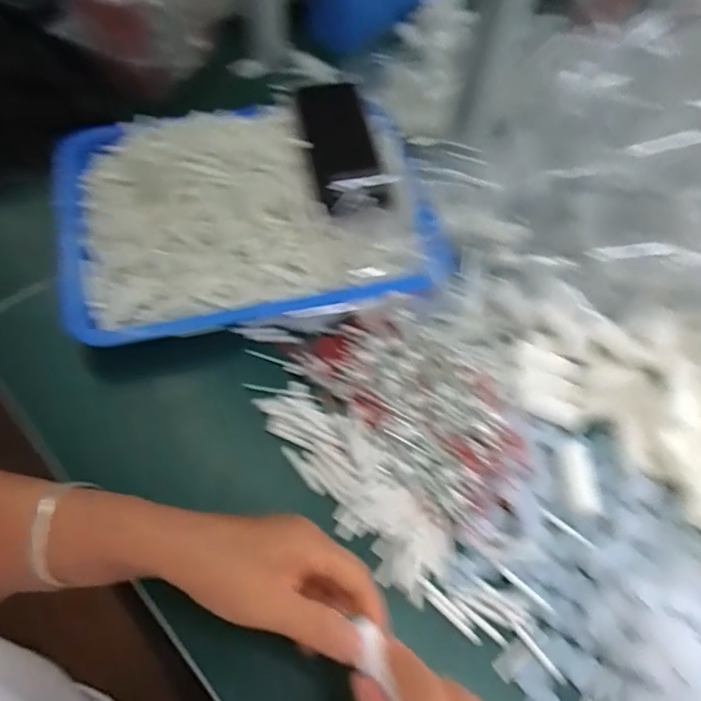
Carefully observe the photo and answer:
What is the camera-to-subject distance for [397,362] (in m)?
0.43

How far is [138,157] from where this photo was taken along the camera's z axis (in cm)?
50.8

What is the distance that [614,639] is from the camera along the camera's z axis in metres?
0.35

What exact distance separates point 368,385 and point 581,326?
0.19m

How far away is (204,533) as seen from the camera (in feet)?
0.98

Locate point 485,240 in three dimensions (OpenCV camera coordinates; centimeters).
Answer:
(11.8, -9.6, 47.8)

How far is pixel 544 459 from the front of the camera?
1.352 feet

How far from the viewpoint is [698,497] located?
0.38 m

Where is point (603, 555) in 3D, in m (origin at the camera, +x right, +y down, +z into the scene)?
(0.174, 0.141, 0.376)

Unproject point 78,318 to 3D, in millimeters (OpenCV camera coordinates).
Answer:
(-219, -26, 440)

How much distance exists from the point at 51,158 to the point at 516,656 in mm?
585

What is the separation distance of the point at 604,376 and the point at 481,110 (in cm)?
25.6

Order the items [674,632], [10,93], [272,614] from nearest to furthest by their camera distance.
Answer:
[272,614]
[674,632]
[10,93]

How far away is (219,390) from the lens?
1.438 ft

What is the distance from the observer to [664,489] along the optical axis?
39.7 cm

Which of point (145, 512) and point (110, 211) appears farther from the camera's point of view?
point (110, 211)

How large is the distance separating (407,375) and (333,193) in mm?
179

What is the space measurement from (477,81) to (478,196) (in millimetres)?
93

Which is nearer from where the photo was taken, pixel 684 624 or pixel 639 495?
pixel 684 624

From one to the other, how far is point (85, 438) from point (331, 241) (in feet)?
0.86

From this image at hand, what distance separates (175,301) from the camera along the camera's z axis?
1.487 ft

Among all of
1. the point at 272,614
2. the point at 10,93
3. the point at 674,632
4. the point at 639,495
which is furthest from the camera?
the point at 10,93

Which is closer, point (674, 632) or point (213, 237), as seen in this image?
point (674, 632)
